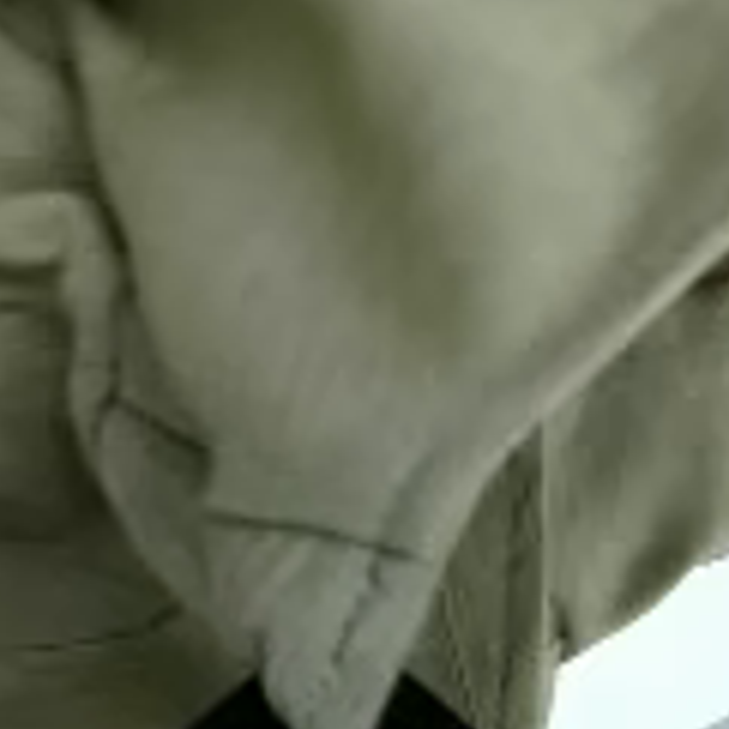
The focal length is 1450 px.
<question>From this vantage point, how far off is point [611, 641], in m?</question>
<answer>That's 0.365 metres.</answer>
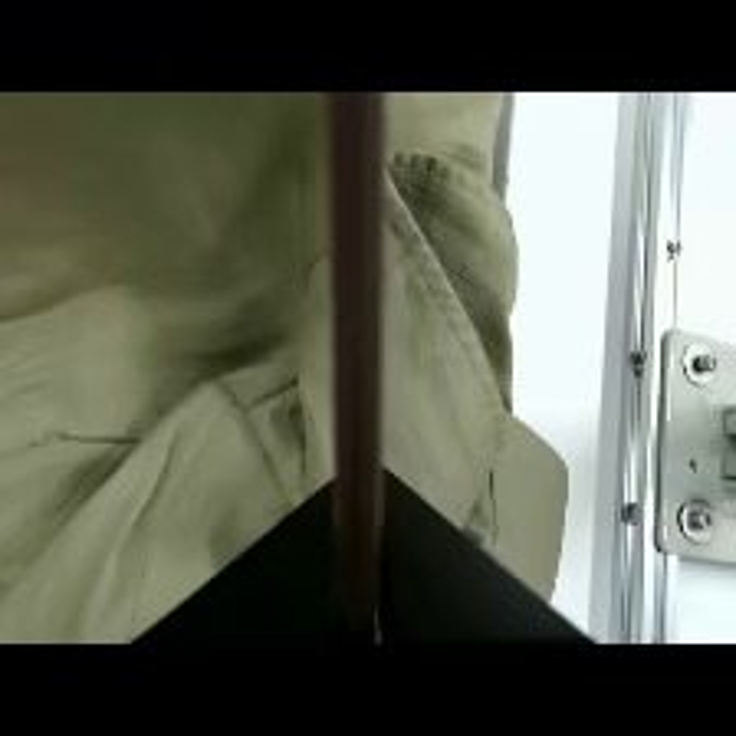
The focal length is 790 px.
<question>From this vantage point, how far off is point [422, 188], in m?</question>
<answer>That's 0.296 metres.</answer>
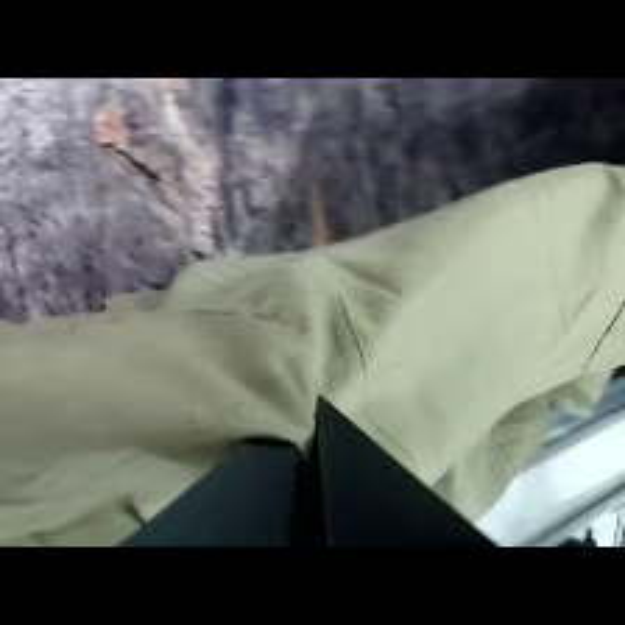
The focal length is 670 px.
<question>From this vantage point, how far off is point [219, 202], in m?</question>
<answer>That's 0.356 metres.</answer>
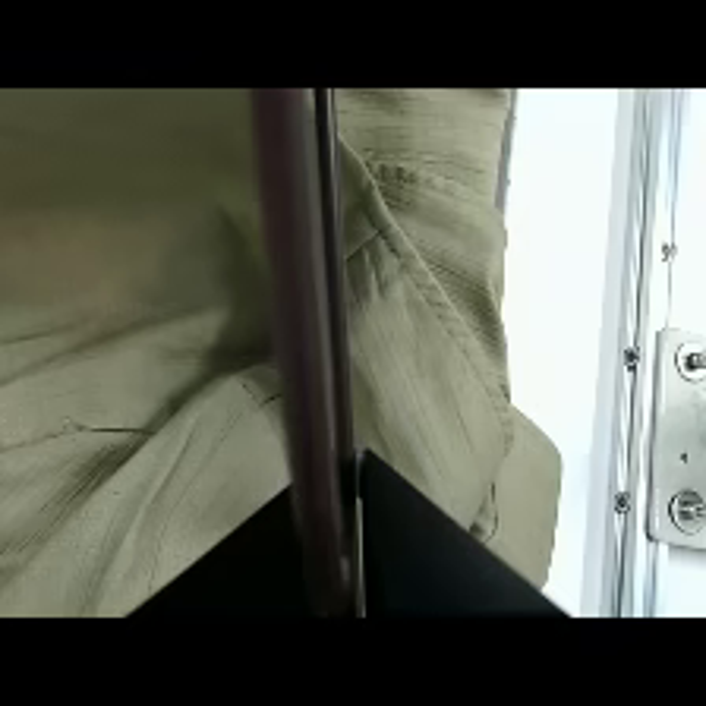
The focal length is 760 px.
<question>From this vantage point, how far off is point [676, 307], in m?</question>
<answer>That's 0.362 metres.</answer>
